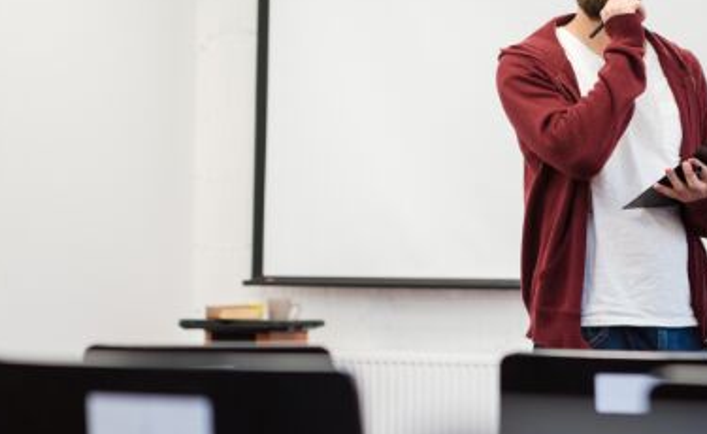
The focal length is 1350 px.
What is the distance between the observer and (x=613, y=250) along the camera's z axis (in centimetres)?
225

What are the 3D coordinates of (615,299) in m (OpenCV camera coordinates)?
(0.44, 0.14, 2.23)

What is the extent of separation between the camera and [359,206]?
4.66m

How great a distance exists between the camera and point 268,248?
4767 millimetres

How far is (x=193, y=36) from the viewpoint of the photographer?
16.3 ft

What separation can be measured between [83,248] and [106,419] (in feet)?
10.7

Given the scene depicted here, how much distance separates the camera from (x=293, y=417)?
966mm

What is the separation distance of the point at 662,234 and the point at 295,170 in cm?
258

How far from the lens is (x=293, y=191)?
4735mm

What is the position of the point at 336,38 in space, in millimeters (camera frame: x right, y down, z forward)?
(-59, -624, 4707)

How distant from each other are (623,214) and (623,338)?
0.21 metres

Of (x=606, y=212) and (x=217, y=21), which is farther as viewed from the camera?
(x=217, y=21)

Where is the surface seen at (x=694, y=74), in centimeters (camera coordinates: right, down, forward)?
(63, -26, 245)

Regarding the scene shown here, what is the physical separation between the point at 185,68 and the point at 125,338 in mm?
1035

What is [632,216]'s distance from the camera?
2264 millimetres

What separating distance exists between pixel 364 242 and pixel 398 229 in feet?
0.43

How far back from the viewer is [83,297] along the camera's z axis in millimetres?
4257

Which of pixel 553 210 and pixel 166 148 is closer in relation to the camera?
pixel 553 210

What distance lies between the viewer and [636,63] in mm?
2254

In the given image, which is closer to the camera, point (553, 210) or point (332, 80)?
point (553, 210)

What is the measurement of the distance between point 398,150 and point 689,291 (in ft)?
7.88
